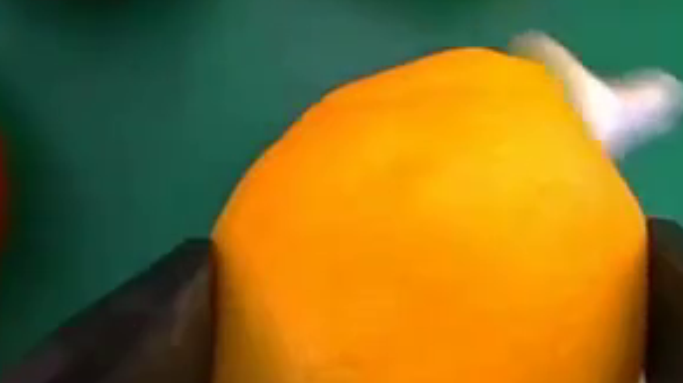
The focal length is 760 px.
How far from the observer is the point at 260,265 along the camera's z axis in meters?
0.089

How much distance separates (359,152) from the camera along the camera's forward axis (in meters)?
0.090

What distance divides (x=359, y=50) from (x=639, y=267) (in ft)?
0.282

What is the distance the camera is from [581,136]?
9.6 cm

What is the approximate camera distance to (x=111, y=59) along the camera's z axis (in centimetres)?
15.9

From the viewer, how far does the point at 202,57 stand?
0.161 meters

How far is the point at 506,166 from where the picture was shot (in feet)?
0.286

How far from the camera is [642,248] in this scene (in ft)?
0.308

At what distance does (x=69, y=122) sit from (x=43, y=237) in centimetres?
2.4

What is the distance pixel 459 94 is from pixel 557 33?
0.084m

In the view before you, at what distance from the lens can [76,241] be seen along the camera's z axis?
156 millimetres

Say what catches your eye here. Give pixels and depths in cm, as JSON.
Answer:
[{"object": "orange-yellow lemon", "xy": [426, 267], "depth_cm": 8.3}]

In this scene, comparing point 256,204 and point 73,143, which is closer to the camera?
point 256,204

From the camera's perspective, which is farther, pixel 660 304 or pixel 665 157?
pixel 665 157

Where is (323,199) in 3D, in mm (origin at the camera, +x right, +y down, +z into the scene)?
(-2, 1, 88)

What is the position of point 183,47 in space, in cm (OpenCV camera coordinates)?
(-3.4, -3.1, 16.1)

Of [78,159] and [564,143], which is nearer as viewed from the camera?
[564,143]
